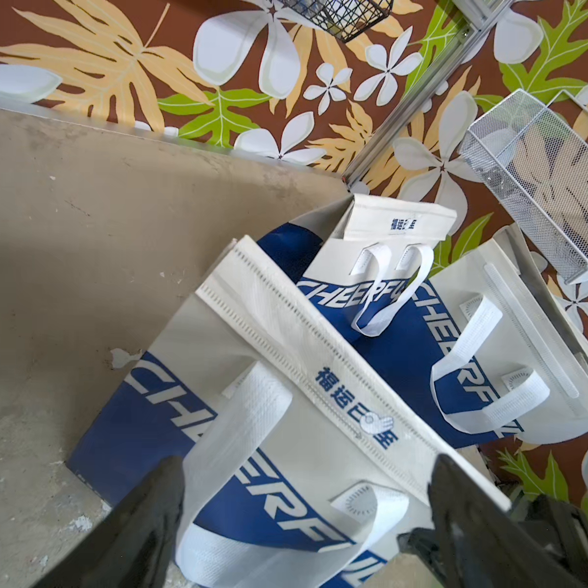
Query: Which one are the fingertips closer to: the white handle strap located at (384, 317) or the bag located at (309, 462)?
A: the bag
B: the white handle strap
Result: A
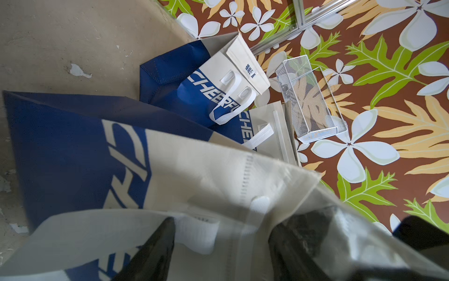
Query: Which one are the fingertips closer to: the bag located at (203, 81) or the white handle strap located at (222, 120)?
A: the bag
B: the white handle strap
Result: A
